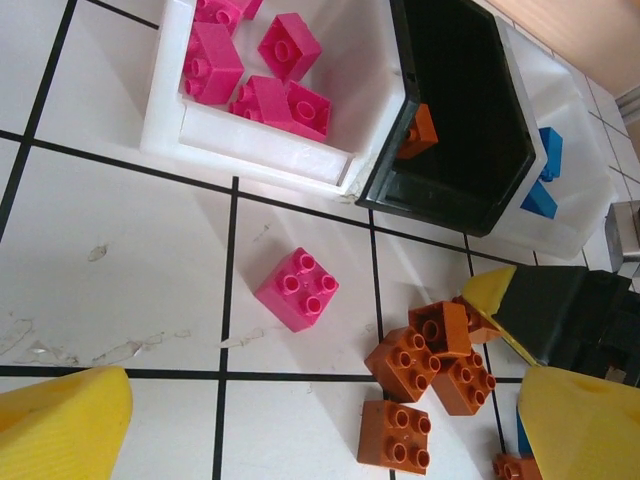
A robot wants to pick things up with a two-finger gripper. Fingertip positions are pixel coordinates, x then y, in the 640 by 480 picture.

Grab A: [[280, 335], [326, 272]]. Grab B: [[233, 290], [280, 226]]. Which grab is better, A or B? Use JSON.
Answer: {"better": "A", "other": "slips"}

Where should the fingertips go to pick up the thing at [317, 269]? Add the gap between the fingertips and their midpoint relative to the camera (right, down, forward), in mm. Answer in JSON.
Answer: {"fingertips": [[257, 257], [328, 323]], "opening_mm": 54, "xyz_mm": [-13, 27, 218]}

